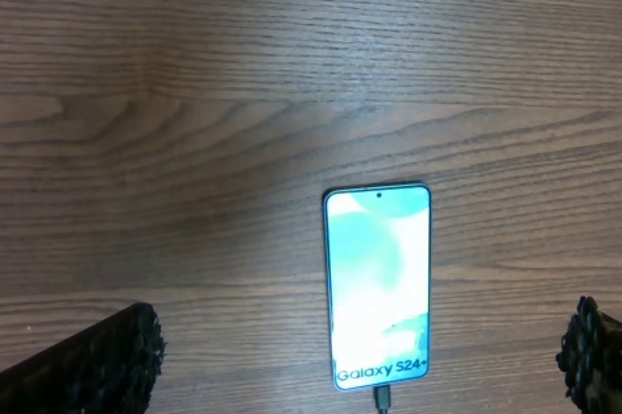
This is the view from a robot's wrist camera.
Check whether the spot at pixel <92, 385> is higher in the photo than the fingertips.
no
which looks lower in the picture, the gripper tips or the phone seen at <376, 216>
the gripper tips
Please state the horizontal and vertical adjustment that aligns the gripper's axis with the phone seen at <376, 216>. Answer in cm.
right by 0.4 cm / down by 8.1 cm
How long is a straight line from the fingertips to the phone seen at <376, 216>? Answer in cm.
about 19.9 cm
